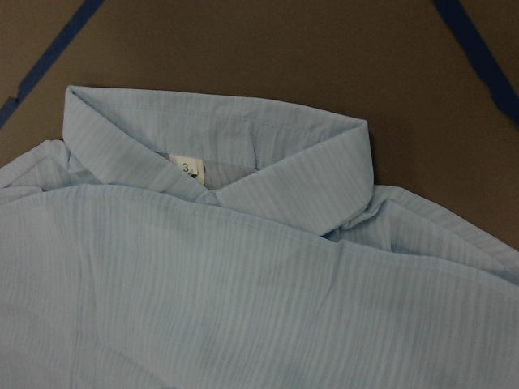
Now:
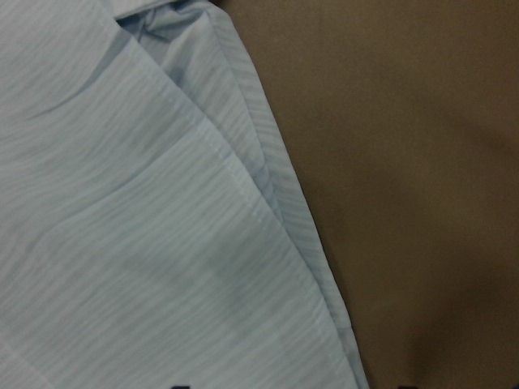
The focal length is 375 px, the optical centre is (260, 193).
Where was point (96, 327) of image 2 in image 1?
out of view
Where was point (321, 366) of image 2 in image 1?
out of view
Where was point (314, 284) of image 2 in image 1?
out of view
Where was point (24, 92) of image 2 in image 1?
[54, 312]
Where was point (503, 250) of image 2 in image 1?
out of view
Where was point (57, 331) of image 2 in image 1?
out of view
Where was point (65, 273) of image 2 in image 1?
out of view
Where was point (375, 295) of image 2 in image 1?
out of view
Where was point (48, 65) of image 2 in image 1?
[66, 301]
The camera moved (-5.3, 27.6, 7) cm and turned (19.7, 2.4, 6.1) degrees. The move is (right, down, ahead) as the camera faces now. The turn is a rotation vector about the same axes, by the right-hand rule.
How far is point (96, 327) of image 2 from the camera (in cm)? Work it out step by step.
In image 1: out of view, so can't triangulate
Depth by eye: about 17.1 cm
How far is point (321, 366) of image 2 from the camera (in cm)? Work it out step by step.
In image 1: out of view, so can't triangulate
Depth by eye: about 15.6 cm
